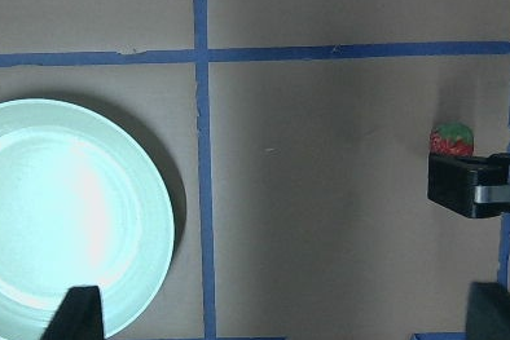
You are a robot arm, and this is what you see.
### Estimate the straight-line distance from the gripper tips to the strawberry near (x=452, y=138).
From the end effector fingertips to the strawberry near (x=452, y=138) it is 32.1 centimetres.

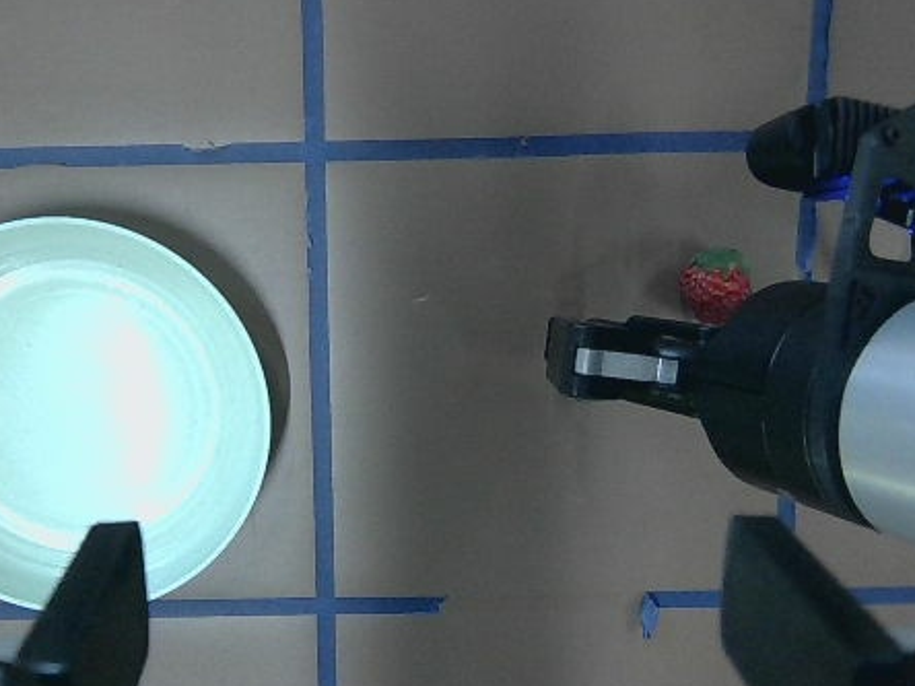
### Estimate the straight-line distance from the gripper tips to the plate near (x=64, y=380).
From the end effector fingertips to the plate near (x=64, y=380) it is 35.7 centimetres.

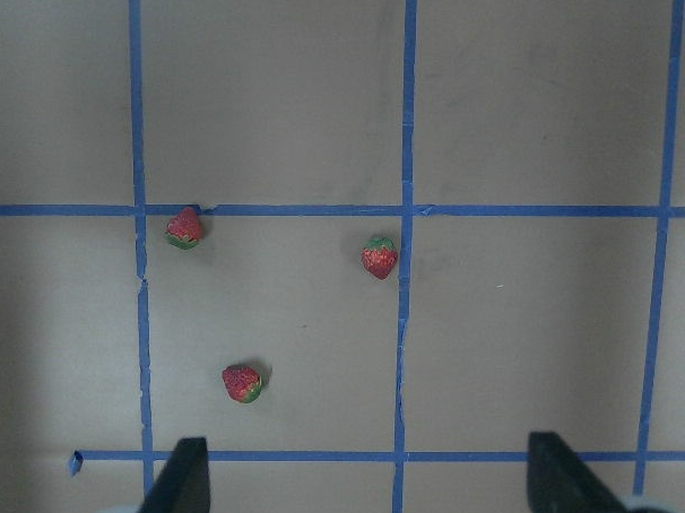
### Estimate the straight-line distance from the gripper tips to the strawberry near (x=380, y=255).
From the end effector fingertips to the strawberry near (x=380, y=255) it is 29.9 centimetres.

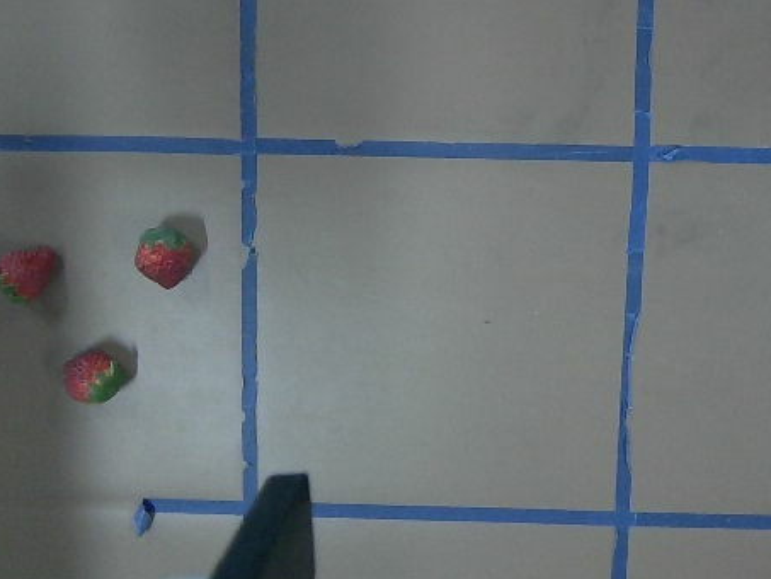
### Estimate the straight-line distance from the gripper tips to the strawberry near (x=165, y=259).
From the end effector fingertips to the strawberry near (x=165, y=259) it is 37.0 centimetres.

